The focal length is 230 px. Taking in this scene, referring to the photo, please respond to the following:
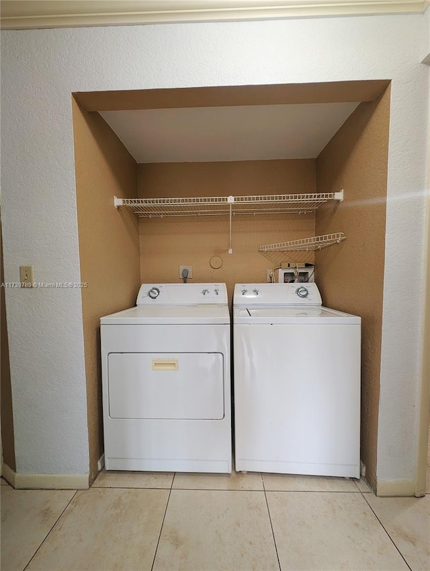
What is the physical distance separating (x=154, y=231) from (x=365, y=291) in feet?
5.27

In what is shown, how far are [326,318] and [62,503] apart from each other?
1.59 meters

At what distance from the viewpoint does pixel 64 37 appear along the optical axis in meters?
1.10

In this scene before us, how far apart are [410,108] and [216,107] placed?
36.7 inches

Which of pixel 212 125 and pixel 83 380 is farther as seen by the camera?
pixel 212 125

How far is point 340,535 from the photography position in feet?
3.25

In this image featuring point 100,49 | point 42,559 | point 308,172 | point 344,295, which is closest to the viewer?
point 42,559

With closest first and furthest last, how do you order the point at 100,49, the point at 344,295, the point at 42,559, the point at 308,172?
the point at 42,559 → the point at 100,49 → the point at 344,295 → the point at 308,172

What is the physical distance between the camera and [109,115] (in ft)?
4.56

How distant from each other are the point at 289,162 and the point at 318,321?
4.67 feet

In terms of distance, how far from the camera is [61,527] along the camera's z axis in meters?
1.03

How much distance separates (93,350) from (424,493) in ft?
6.06

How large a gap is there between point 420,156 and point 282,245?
38.9 inches

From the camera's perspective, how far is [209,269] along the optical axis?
6.68 feet

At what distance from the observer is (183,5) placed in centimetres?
102

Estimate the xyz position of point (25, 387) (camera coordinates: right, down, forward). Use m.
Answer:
(-0.99, 0.53, 1.22)

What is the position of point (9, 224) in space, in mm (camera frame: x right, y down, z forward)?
(-1023, -305, 1165)

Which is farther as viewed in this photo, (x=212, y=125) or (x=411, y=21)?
(x=212, y=125)

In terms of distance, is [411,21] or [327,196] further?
[327,196]

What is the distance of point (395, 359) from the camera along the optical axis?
115cm

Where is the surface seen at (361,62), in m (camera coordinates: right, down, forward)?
(0.67, -1.01, 1.06)

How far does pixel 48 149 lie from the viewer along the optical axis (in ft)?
3.75

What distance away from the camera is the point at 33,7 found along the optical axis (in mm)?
1033
